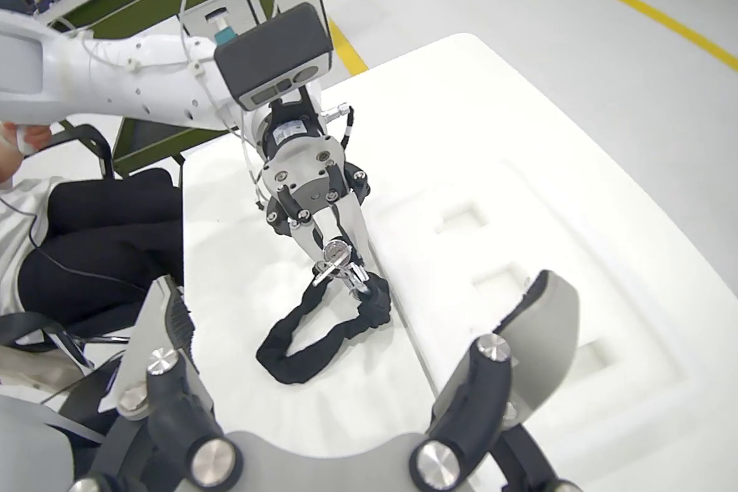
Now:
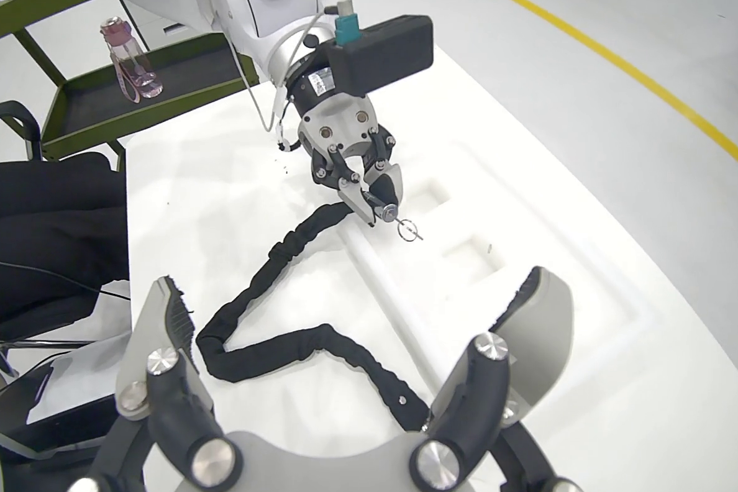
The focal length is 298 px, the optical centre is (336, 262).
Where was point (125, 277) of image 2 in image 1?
[183, 285]
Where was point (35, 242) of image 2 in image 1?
[106, 253]
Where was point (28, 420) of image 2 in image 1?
[100, 409]
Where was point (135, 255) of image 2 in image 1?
[189, 265]
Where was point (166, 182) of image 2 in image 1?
[216, 200]
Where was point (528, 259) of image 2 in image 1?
hidden
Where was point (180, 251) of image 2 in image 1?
[226, 268]
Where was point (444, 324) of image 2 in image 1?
hidden
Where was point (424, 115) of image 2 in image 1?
[468, 124]
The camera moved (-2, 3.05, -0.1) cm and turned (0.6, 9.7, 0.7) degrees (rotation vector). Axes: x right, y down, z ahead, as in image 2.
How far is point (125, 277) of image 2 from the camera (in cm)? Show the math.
Same point in image 1: (183, 285)
Lens distortion: small
Without the rotation = (183, 285) rotated by (-0.6, -9.7, -0.7) degrees = (113, 293)
Disparity in y = 293 − 277 = 16 px
Pixels from centre = 293 − 262 = 31 px
Depth = (focal length × move down − pixels from centre × move ahead) ÷ disparity = (298 × 3.05 − 31 × (-0.1)) ÷ 16 = (908.9 − (-3.1)) ÷ 16 = 912 ÷ 16 = 57.0 cm
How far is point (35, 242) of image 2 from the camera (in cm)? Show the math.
Same point in image 1: (106, 253)
Lens distortion: too large to triangulate
Depth by eye ≈ 49.6 cm
